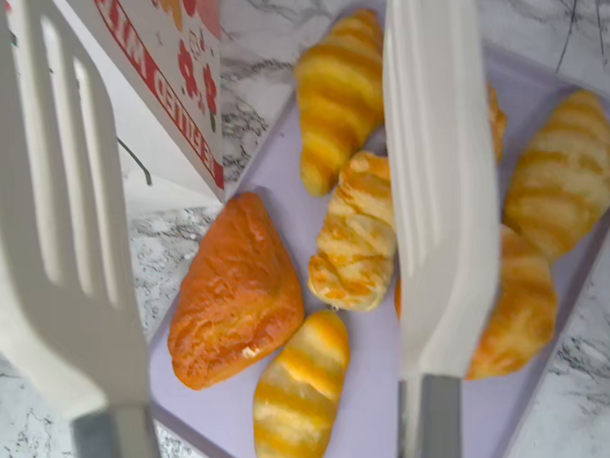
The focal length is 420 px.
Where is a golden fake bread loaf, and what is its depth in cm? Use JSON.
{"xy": [296, 400], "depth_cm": 29.1}
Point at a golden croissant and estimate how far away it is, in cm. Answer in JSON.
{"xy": [565, 174], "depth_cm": 28.6}
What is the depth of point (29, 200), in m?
0.06
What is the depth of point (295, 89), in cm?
37.0
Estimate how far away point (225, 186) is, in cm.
36.7
